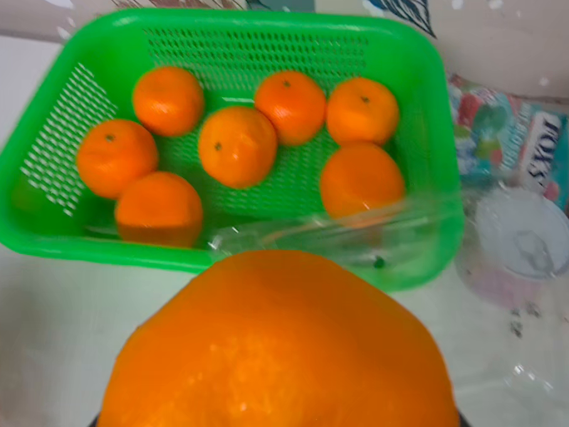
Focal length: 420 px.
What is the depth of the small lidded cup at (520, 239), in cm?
32.6
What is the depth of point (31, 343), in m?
0.365
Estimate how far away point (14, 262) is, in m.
0.407
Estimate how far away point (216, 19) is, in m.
0.449
